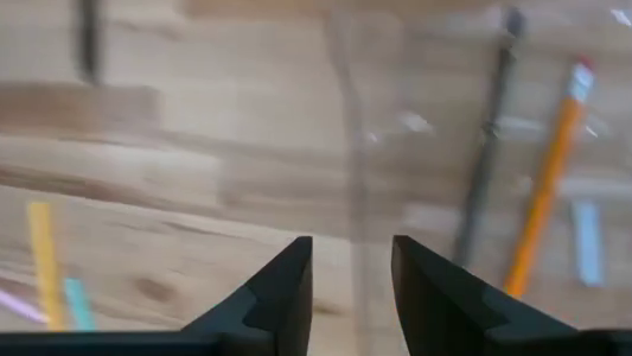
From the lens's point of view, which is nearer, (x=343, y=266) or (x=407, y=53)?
(x=407, y=53)

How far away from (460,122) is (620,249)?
0.346 feet

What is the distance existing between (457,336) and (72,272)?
346 millimetres

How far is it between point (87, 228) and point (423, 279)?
30.8 cm

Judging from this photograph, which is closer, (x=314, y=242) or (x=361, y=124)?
(x=361, y=124)

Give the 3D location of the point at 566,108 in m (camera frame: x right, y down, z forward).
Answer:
(0.127, -0.035, 0.193)

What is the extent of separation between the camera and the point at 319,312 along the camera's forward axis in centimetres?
25.6

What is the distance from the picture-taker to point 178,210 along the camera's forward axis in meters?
0.28

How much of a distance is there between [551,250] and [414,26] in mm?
144

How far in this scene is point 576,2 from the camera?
185 millimetres

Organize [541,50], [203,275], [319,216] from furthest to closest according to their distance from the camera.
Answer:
[203,275] → [319,216] → [541,50]

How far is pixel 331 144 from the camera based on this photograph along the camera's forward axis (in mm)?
234

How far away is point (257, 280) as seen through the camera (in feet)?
0.25

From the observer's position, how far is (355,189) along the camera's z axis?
235 mm

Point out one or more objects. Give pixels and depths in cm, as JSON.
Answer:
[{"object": "dark brown pencil", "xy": [485, 150], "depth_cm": 20.8}, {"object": "orange pencil", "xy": [544, 197], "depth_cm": 20.3}]

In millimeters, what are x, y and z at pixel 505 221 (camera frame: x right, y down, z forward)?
(105, 24, 211)

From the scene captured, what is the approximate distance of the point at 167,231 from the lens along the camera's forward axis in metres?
0.28

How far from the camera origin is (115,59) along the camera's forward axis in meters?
0.27
